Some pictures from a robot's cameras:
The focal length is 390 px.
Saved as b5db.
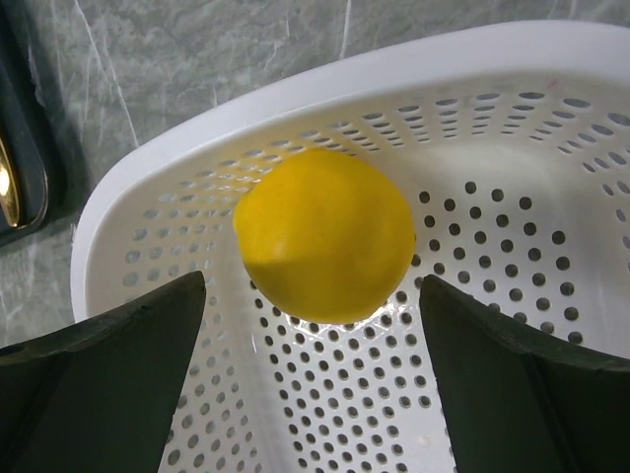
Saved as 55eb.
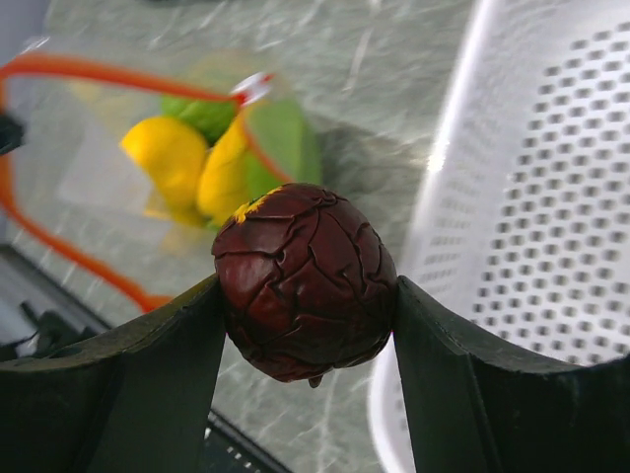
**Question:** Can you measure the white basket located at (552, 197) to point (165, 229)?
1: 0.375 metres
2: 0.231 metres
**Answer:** 1

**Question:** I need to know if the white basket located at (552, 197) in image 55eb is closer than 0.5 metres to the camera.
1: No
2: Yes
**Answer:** 2

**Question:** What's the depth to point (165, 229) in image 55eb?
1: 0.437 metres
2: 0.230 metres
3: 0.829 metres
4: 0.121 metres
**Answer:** 1

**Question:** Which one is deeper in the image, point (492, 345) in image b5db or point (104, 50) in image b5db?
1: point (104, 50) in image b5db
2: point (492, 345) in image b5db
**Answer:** 1

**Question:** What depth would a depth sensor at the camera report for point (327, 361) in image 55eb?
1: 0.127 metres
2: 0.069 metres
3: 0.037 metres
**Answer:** 1

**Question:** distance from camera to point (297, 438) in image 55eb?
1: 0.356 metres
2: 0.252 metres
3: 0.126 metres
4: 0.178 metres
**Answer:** 1

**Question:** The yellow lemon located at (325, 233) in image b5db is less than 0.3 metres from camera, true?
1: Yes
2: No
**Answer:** 1

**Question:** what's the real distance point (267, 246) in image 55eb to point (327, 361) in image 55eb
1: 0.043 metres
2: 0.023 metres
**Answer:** 1

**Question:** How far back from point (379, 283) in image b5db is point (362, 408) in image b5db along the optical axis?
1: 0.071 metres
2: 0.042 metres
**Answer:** 1

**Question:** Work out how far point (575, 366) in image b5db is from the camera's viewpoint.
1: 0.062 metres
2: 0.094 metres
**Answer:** 1

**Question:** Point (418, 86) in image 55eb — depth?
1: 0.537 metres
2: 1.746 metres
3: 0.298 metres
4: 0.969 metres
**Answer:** 3

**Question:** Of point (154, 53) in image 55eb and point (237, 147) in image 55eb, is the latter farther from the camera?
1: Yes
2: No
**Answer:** 2

